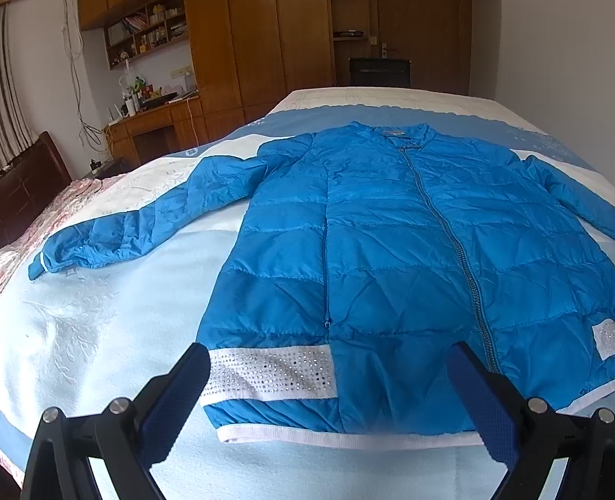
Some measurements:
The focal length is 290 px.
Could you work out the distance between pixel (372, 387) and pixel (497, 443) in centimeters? 11.2 centimeters
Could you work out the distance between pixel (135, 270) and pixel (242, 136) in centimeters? 41.0 centimeters
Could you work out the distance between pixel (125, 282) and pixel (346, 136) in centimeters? 42.9 centimeters
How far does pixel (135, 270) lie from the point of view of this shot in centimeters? 32.2 centimeters
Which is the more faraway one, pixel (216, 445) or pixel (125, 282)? Pixel (125, 282)
